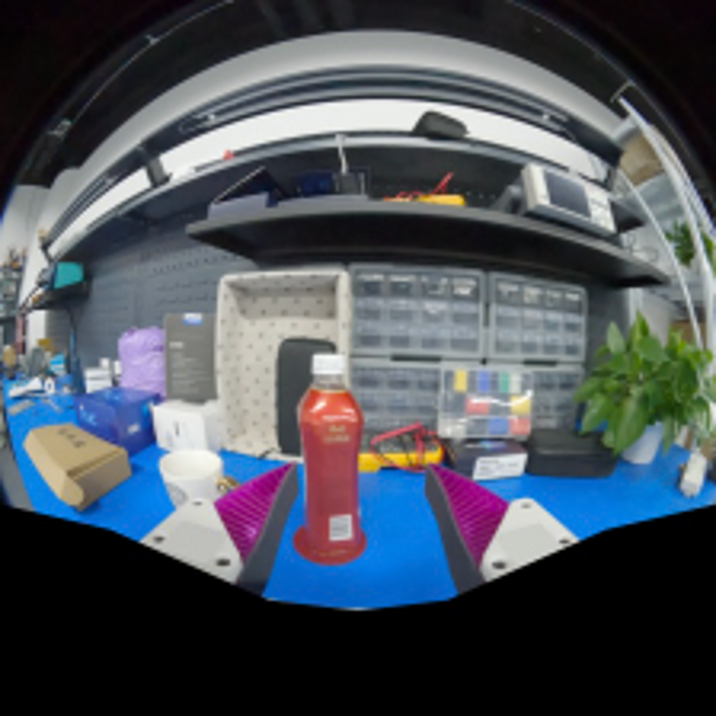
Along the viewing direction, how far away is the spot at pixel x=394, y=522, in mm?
Its depth is about 322 mm.
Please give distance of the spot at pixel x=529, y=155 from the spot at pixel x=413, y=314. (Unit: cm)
71.4 cm
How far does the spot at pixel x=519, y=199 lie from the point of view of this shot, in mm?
Approximately 384 mm.
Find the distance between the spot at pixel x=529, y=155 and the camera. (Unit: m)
Close to 0.576 m.
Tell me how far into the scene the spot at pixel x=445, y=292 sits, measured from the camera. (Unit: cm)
That's 52.8 cm.
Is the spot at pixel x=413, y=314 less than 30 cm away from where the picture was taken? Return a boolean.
False
